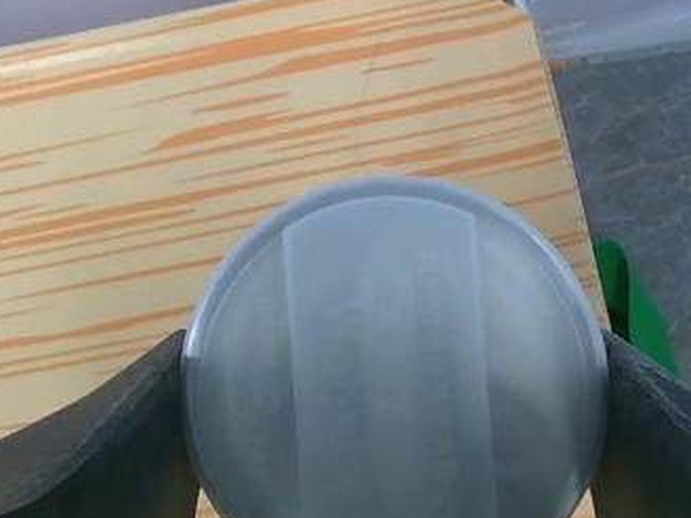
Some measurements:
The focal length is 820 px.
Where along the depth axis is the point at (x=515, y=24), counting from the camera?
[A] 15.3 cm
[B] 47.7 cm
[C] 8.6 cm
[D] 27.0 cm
D

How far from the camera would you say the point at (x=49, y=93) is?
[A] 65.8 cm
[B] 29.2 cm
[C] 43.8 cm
B

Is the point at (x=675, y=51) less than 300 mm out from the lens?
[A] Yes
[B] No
B

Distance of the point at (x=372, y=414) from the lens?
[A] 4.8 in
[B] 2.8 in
A

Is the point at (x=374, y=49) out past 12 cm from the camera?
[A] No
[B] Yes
B

